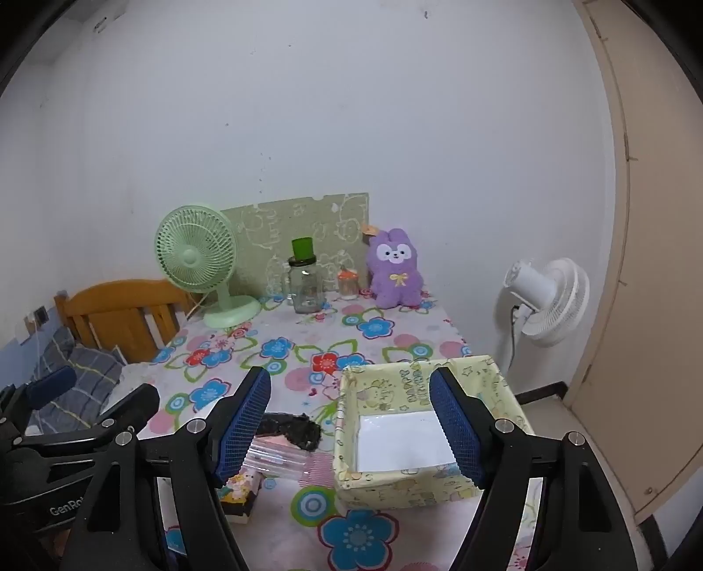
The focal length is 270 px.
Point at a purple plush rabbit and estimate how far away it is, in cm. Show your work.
Location: (391, 258)
Endpoints: (371, 272), (416, 265)
Apparent span = √((416 - 371)² + (272 - 265)²) = 46 px
Actual span ≈ 11.9 cm
Depth = focal length × actual span / apparent span = 270 × 11.9 / 46 = 69.8 cm
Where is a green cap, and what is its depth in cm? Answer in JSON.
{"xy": [301, 244], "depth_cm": 62.6}
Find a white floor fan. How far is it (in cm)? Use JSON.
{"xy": [552, 296], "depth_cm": 62.1}
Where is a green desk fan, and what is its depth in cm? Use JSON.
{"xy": [193, 242], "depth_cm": 51.2}
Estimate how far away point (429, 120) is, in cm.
61.4
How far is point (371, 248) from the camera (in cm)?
71.4
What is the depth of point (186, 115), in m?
0.56
